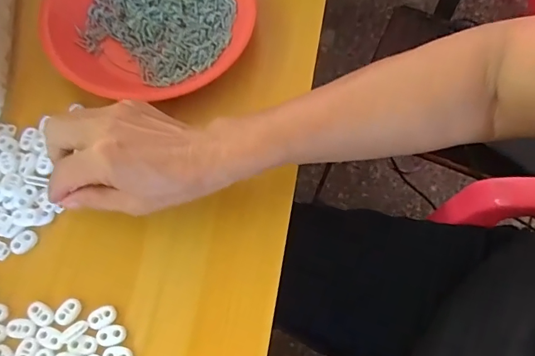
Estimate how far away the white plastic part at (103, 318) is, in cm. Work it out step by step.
Edges: (87, 324), (116, 311)
True span ~ 2.5 cm
Span in the image = sqrt((116 - 87)**2 + (324 - 311)**2) = 32 px
Focal length ~ 440 px
Distance = focal length * true span / span in the image = 440 * 2.5 / 32 = 34.4 cm
